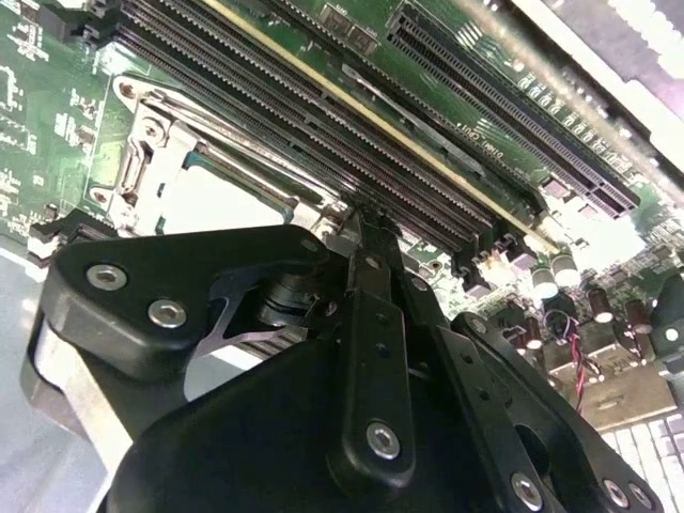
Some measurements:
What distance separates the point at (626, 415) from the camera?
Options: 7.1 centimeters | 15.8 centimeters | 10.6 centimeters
15.8 centimeters

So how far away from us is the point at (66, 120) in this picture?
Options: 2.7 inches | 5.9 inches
5.9 inches

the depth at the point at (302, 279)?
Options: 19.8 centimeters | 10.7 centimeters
10.7 centimeters

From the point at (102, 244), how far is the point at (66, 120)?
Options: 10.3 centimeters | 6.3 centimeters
10.3 centimeters

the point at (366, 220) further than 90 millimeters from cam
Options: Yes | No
Yes

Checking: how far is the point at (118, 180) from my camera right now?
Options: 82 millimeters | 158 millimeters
158 millimeters

